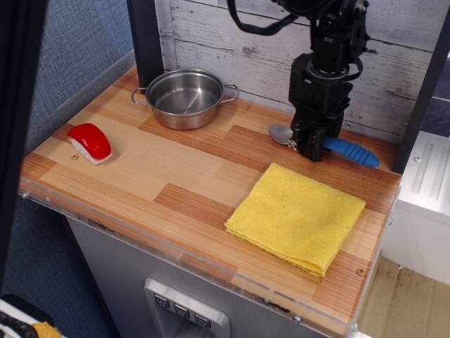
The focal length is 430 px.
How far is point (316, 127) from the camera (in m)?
0.445
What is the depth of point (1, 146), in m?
0.149
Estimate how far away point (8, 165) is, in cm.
15.5
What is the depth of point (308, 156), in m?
0.483
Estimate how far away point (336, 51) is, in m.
0.390
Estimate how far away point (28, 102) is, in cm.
15.1
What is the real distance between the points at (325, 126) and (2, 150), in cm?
38.8
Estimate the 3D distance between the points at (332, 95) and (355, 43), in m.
0.060
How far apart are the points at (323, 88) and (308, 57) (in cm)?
4.0
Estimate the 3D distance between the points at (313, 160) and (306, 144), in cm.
1.9
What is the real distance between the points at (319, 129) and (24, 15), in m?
0.347
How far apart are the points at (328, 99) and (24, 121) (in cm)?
32.8
